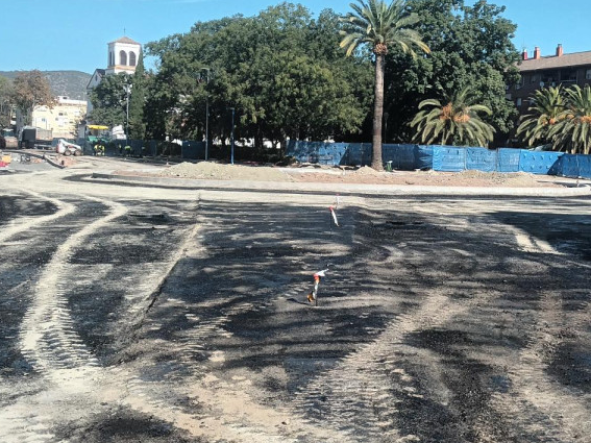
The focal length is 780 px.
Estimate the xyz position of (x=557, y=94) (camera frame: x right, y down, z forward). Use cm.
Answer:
(2252, -1096, 6535)

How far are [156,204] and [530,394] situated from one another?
17267 mm

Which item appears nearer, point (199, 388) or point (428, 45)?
point (199, 388)

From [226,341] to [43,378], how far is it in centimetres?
155

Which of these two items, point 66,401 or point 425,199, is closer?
point 66,401

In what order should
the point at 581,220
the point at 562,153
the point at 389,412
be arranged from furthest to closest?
the point at 562,153 → the point at 581,220 → the point at 389,412

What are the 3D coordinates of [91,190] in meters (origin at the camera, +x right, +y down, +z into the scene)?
(-6.95, -1.08, 27.54)

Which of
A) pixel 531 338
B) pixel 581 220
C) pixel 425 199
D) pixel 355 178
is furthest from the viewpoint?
pixel 355 178

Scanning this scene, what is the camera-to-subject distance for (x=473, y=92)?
6158cm

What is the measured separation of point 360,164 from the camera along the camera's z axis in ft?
208

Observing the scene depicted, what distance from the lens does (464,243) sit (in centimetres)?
1380

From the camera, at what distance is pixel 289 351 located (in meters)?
6.30

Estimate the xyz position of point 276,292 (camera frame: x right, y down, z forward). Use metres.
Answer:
(-0.20, 0.79, 8.82)

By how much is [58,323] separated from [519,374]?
417 cm

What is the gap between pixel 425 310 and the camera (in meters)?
8.01

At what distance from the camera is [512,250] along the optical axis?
13.0m

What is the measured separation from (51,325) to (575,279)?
652cm

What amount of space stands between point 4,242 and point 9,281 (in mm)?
3926

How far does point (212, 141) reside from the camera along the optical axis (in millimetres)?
78885

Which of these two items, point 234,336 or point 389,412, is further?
point 234,336

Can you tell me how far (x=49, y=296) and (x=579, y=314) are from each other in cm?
561

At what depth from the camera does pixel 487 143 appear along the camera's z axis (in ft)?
209

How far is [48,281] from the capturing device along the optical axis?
9541 millimetres
